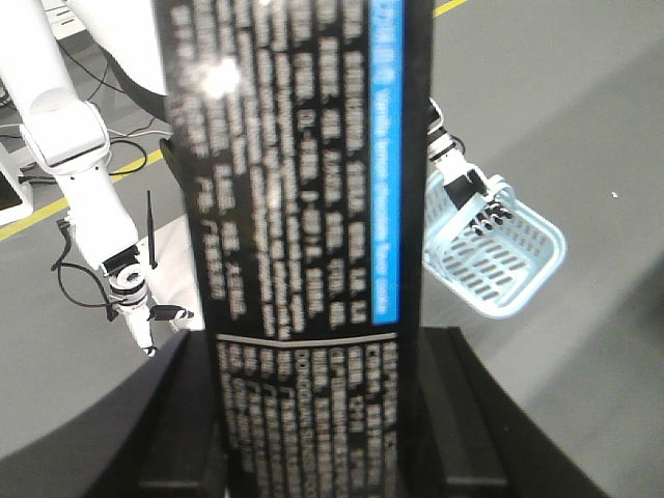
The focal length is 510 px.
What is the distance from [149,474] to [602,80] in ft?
7.232

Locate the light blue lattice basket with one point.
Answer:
[508, 258]

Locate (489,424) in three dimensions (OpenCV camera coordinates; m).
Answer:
(0.026, 0.031, 0.079)

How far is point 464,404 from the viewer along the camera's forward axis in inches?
3.27

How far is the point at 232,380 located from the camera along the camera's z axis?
0.263 ft

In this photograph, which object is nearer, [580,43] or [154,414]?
[154,414]

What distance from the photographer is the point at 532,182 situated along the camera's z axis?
1630mm

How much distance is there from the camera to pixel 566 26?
2.178 m

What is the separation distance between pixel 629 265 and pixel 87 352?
1502 millimetres

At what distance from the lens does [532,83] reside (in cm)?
195.1

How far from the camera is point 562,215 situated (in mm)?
1527

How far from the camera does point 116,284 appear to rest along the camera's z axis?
2.891 ft

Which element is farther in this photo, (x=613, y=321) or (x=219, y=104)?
(x=613, y=321)

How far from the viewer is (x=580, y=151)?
1685mm

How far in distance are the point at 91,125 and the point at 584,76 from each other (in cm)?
184.8

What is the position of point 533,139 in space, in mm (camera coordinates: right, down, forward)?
(730, -291, 1751)

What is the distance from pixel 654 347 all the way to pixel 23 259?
72.83 inches

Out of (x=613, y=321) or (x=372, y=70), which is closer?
(x=372, y=70)
